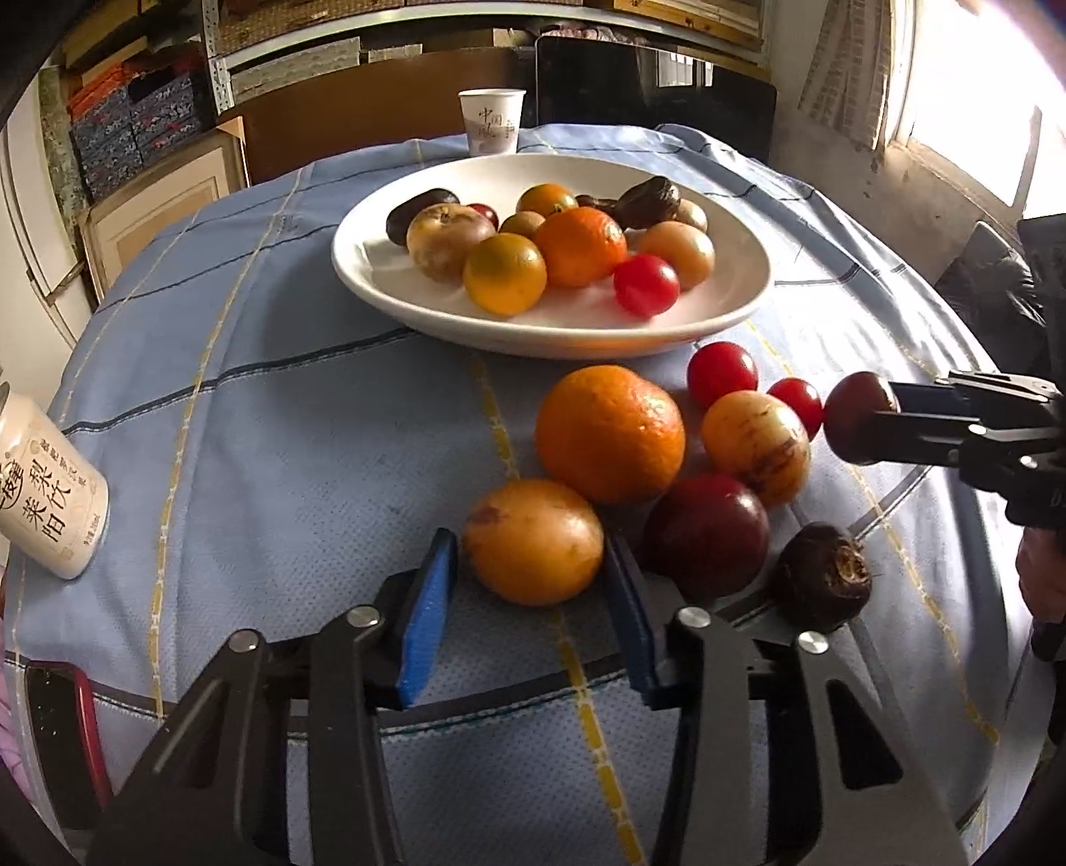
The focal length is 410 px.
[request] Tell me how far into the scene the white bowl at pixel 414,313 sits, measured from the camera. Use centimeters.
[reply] 14 centimeters
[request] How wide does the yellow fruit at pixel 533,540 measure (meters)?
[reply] 0.04 meters
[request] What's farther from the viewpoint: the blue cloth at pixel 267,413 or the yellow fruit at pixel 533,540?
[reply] the blue cloth
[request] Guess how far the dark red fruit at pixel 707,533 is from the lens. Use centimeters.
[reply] 10 centimeters
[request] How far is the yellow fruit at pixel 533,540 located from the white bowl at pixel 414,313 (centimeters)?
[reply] 9 centimeters
